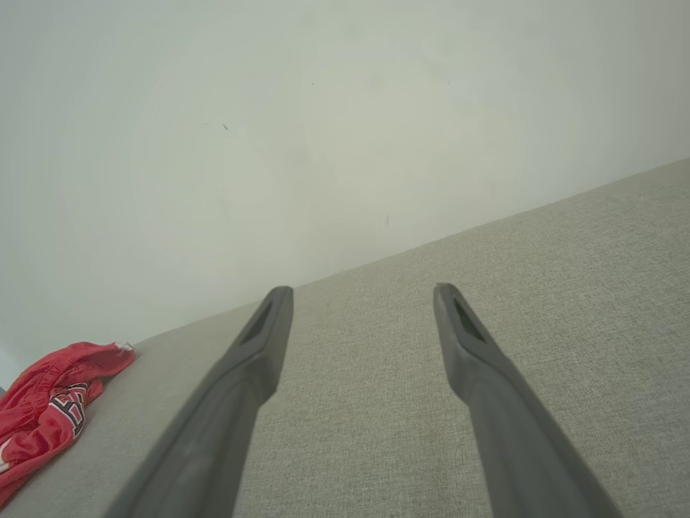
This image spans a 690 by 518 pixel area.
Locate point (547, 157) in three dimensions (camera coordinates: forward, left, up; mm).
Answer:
(522, -314, 158)

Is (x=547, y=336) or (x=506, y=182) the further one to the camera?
(x=506, y=182)

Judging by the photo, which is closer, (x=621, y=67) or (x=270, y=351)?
(x=270, y=351)

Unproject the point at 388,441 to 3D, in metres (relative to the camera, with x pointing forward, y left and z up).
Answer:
(0.213, -0.028, -0.117)

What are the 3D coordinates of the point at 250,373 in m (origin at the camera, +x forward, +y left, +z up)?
(0.082, 0.022, -0.027)

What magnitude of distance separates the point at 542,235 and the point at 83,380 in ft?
2.00

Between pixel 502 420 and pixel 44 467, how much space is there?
0.53m

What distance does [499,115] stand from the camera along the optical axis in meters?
0.52

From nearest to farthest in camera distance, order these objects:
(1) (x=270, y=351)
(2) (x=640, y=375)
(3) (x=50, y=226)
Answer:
(1) (x=270, y=351)
(2) (x=640, y=375)
(3) (x=50, y=226)

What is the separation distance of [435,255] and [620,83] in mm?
374

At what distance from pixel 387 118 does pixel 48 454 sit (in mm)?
607

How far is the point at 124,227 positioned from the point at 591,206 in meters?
0.80

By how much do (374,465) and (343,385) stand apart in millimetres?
77

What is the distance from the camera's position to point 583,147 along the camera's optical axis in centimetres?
50.6

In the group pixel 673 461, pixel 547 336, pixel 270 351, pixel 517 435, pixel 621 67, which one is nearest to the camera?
pixel 517 435

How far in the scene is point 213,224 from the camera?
2.280 ft

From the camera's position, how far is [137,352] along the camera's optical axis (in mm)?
578

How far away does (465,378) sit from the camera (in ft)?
0.26

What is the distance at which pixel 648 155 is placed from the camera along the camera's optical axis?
0.49m

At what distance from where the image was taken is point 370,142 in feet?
1.88

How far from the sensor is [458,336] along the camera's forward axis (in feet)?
0.27

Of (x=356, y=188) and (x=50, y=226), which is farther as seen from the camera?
(x=50, y=226)

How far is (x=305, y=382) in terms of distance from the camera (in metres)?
0.30
